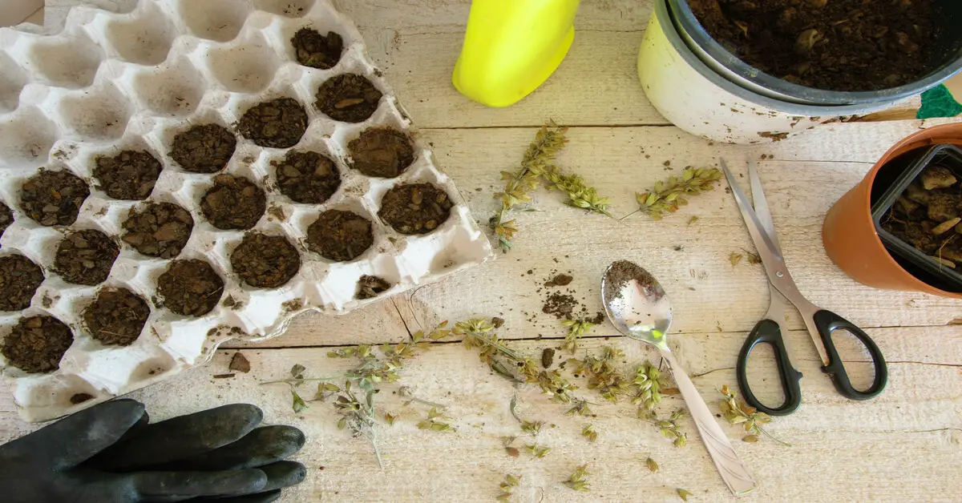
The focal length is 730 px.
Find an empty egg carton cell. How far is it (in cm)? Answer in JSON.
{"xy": [66, 60], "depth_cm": 44.6}
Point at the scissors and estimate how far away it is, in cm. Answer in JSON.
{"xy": [803, 307], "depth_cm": 45.6}
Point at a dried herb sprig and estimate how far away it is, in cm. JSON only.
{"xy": [677, 191], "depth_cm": 46.5}
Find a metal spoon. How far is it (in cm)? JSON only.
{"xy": [651, 328], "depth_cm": 45.5}
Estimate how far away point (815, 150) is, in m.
0.483
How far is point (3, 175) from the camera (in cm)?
42.3
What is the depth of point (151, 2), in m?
0.433
